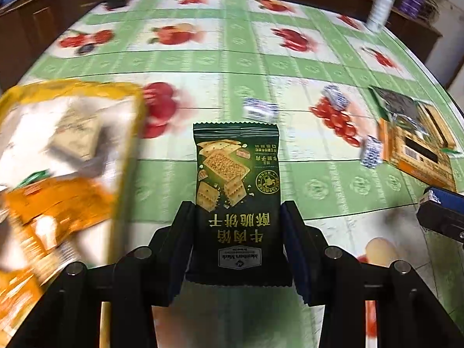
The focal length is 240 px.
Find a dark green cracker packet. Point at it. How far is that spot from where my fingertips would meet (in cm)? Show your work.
Where the fingertips would meet: pixel (236, 207), depth: about 13.1 cm
Dark green cracker packet: pixel (239, 243), depth: about 10.8 cm
Forward = object depth - fingertip depth = 10.8 - 13.1 = -2.3 cm
Right of the fingertips: about 0.1 cm
Down from the fingertips: about 1.2 cm
Straight-line distance = sqrt(forward^2 + right^2 + down^2) = sqrt((-2.3)^2 + 0.1^2 + 1.2^2) = 2.6 cm
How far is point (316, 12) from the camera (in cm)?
52.9
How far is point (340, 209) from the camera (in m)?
0.193
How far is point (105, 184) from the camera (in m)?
0.178
